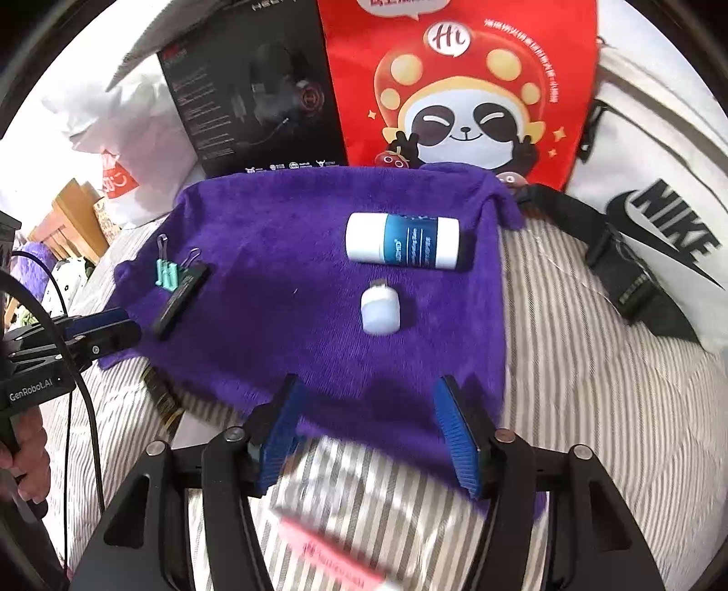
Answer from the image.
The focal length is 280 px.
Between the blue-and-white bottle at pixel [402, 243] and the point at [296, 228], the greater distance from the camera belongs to the point at [296, 228].
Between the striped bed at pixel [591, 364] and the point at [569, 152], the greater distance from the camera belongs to the point at [569, 152].
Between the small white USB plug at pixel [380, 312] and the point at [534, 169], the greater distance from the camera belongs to the point at [534, 169].
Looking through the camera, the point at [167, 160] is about 25.7 centimeters away.
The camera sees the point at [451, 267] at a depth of 18.0 centimeters.
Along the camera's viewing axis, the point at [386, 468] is 13.2 centimeters out.
